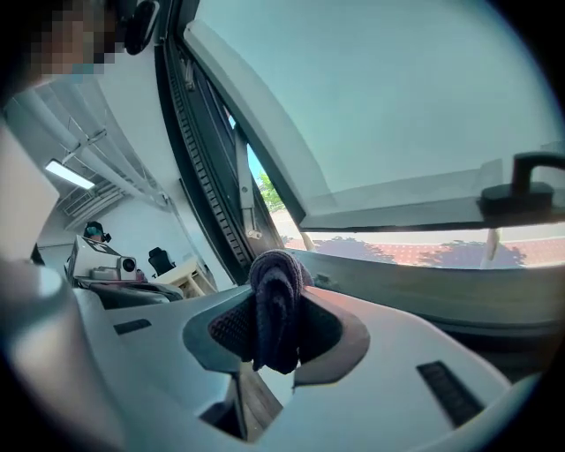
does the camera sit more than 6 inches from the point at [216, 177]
Yes.

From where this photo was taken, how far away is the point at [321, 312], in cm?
Approx. 6.6 centimetres.

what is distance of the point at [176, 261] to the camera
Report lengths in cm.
Approx. 298.1 centimetres.

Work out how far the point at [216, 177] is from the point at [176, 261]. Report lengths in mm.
Approx. 4008 millimetres.

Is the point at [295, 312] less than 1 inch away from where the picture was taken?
No.

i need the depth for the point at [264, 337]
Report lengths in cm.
Approx. 7.5 centimetres.

